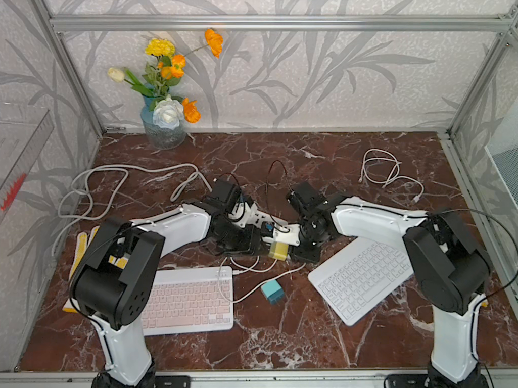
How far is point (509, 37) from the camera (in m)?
0.969
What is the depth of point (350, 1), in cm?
94.7
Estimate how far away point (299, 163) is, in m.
1.155
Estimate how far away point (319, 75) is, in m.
1.122
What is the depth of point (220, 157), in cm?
116.3
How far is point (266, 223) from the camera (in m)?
0.847
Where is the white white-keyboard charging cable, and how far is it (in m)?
(378, 167), 1.142 m
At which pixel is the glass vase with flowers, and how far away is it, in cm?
(165, 115), 89.9 cm
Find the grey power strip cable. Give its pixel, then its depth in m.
(161, 163), 1.149 m
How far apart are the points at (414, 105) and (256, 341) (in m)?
0.862
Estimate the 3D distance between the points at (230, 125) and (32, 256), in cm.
67.9
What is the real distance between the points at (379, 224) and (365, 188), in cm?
50.1
